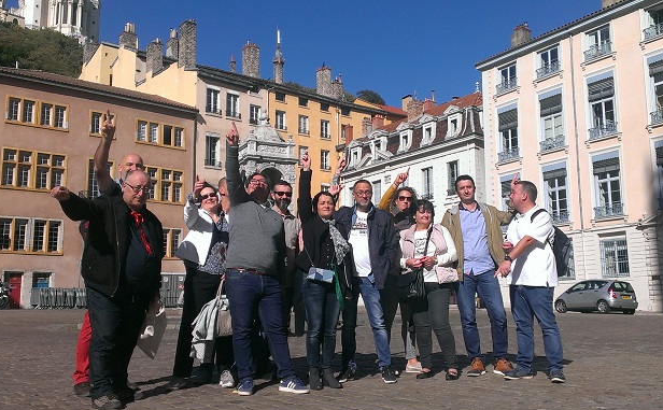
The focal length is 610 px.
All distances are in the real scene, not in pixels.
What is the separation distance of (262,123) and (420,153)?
12.8 m

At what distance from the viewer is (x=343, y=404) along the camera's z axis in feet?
16.8

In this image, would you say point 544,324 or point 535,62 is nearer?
point 544,324

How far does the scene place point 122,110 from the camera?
135ft

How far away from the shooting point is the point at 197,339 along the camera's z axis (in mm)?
5869

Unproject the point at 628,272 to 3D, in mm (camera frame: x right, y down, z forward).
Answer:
(14966, 3424, 31117)

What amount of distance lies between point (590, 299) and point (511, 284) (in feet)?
74.2

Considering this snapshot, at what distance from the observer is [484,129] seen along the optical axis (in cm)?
3977

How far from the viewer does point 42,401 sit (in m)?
5.17

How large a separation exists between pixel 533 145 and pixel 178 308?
22.4 m

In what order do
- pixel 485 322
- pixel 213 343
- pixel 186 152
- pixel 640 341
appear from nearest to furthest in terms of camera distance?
pixel 213 343
pixel 640 341
pixel 485 322
pixel 186 152

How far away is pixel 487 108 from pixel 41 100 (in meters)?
28.1

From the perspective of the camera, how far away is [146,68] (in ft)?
168

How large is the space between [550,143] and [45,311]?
2856cm

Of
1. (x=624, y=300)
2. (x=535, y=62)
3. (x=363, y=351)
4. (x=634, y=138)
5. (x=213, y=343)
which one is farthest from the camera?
(x=535, y=62)

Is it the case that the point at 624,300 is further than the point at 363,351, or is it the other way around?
the point at 624,300

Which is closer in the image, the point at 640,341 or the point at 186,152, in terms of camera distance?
the point at 640,341

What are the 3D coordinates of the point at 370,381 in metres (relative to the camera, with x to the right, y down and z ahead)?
(0.41, 1.86, 6.44)

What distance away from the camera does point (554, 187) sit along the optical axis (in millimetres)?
35348

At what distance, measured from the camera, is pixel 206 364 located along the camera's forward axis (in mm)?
6269

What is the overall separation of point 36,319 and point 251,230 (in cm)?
1840

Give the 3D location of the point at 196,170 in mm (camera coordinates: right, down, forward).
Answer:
(-9860, -2513, 44568)

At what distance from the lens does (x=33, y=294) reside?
32902mm
